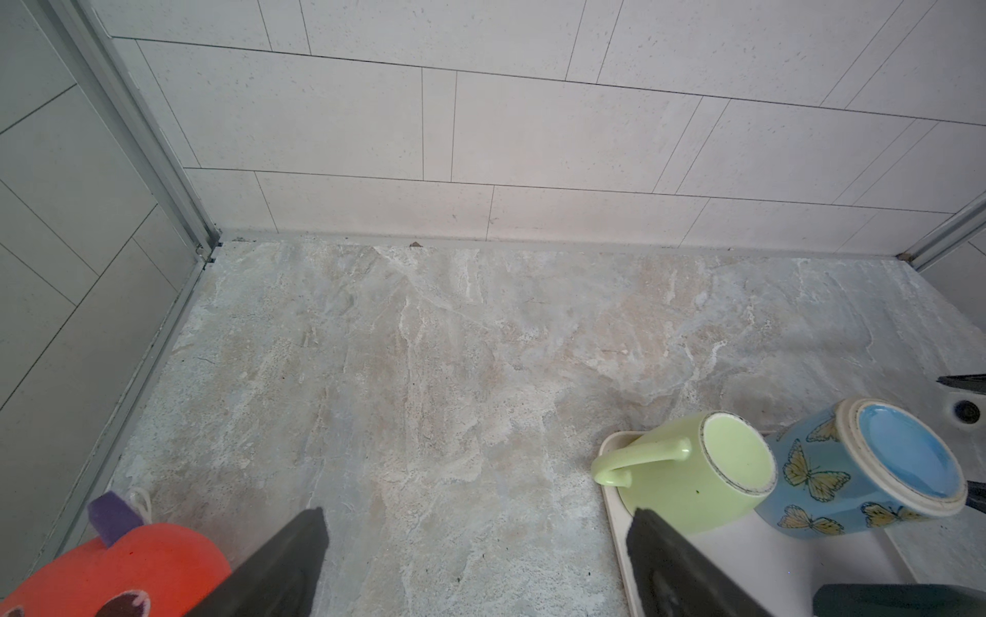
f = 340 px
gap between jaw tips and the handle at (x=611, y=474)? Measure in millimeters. 260 millimeters
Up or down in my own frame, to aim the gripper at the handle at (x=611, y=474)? down
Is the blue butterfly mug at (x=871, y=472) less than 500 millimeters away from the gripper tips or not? yes
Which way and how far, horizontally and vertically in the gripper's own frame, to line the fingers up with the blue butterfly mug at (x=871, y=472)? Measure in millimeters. right: 286 millimeters; down: 108 millimeters
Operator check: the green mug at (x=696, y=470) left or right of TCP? right
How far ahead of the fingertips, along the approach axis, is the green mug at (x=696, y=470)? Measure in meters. 0.116 meters
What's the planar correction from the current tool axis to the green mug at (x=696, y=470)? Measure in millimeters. right: 163 millimeters; down: 110 millimeters
